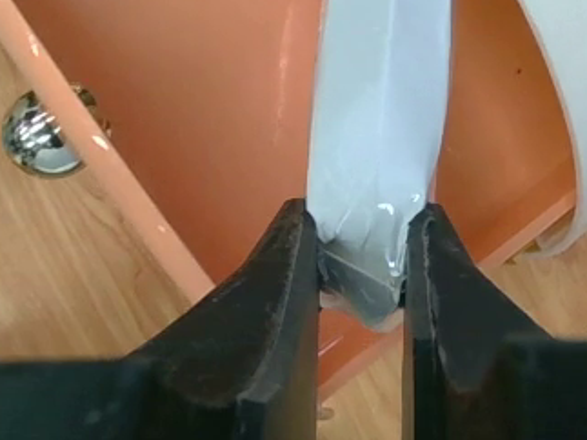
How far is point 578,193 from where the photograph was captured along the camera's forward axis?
0.634 feet

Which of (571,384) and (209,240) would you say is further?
(209,240)

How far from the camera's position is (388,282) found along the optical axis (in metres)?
0.13

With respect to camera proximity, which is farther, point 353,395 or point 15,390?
point 353,395

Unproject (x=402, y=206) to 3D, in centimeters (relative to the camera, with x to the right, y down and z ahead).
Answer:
(1.9, -0.3, 13.4)

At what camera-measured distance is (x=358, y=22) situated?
0.470ft

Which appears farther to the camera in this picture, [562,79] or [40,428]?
[562,79]

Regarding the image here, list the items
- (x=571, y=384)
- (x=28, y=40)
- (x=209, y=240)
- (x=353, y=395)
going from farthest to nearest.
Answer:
1. (x=353, y=395)
2. (x=209, y=240)
3. (x=28, y=40)
4. (x=571, y=384)

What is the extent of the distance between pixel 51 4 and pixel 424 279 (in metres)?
0.15

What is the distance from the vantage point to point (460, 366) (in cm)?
7.5

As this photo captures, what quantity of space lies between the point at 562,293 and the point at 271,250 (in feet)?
1.15

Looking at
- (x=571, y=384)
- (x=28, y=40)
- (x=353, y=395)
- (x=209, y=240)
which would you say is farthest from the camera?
(x=353, y=395)

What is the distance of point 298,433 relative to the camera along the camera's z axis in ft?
0.30

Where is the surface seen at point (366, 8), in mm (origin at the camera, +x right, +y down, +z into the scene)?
(14, -40, 144)

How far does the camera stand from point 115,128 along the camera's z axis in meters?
0.22

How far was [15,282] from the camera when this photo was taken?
39.5 cm

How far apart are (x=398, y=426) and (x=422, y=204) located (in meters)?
0.31

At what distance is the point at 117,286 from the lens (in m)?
0.40

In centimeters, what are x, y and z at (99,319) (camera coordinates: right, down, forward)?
(-9.5, 4.8, 40.1)

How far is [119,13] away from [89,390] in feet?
0.65

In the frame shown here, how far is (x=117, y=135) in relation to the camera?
216mm

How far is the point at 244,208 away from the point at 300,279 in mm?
119

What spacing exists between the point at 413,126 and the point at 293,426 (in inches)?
2.66
